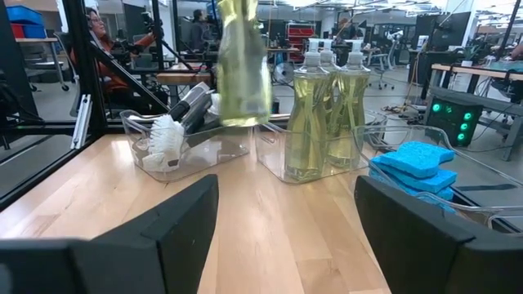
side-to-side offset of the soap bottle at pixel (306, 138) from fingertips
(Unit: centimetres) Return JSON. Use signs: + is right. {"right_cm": 6.9}
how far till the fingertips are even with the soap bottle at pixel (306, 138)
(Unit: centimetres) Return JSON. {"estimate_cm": 36.3}
